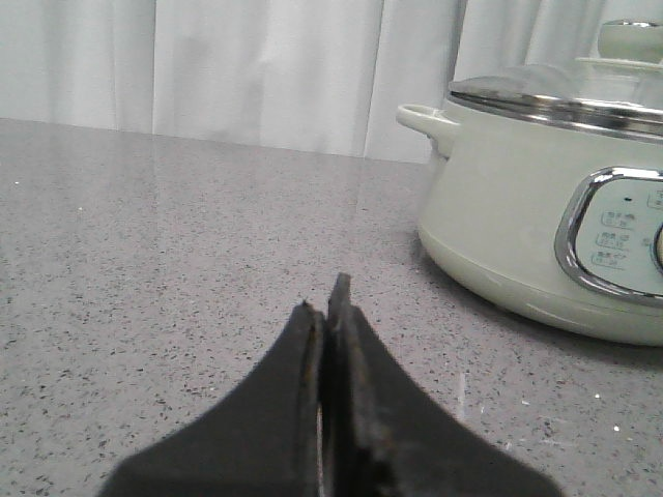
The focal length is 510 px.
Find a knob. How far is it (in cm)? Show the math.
Position in the image: (632, 40)
Opposite edges: (629, 59), (632, 21)
Apparent span = √((632 - 629)² + (59 - 21)²) = 38 px
True span ≈ 2.4 cm
Distance = focal length · true span / apparent span = 510 · 2.4 / 38 = 32.2 cm
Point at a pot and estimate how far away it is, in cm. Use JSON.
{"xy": [542, 214], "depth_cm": 29.9}
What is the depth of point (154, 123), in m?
0.763
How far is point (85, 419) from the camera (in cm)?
22.2
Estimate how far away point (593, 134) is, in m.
0.279
